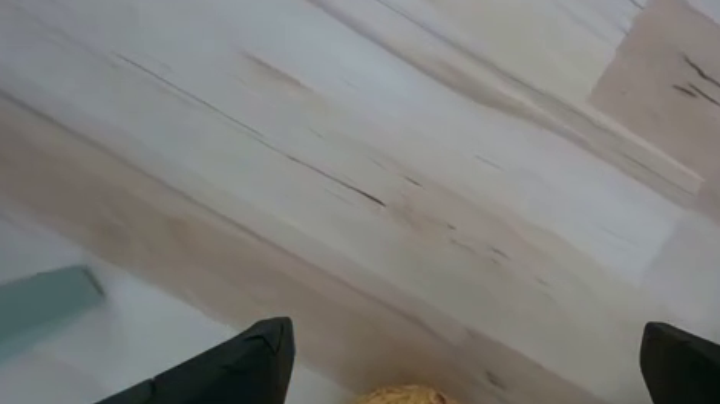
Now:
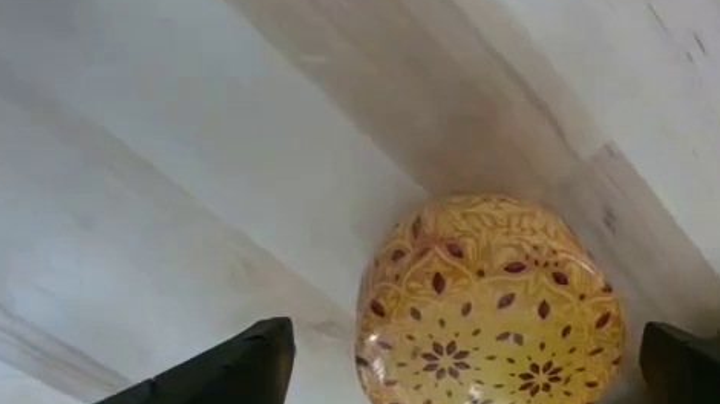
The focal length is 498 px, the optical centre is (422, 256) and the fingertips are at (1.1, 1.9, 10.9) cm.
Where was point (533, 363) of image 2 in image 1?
out of view
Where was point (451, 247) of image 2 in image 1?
out of view
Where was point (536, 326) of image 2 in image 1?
out of view
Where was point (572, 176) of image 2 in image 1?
[450, 354]
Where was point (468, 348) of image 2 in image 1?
out of view
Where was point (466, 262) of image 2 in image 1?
out of view
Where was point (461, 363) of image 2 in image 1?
out of view
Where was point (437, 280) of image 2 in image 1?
out of view
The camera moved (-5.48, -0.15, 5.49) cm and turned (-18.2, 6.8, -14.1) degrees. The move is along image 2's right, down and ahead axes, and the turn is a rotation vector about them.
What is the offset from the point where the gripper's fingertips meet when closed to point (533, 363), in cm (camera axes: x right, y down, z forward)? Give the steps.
In image 1: out of view, so can't triangulate
Estimated depth: about 11.3 cm
Right of the camera = (x - centre x) * depth / focal length = (533 - 422) * 11.3 / 498 = 2.5 cm
Down from the camera = (y - centre y) * depth / focal length = (363 - 256) * 11.3 / 498 = 2.4 cm
From the fingertips = (right, down, depth) - fingertips = (2.5, 2.4, 11.3) - (1.1, 1.9, 10.9) = (1.4, 0.5, 0.4) cm
Between the fingers? yes
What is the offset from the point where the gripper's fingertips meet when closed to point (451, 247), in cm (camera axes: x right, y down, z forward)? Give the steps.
In image 1: out of view, so can't triangulate
Estimated depth: about 10.2 cm
Right of the camera = (x - centre x) * depth / focal length = (451 - 422) * 10.2 / 498 = 0.6 cm
Down from the camera = (y - centre y) * depth / focal length = (247 - 256) * 10.2 / 498 = -0.2 cm
From the fingertips = (right, down, depth) - fingertips = (0.6, -0.2, 10.2) - (1.1, 1.9, 10.9) = (-0.5, -2.1, -0.7) cm
Between the fingers? no
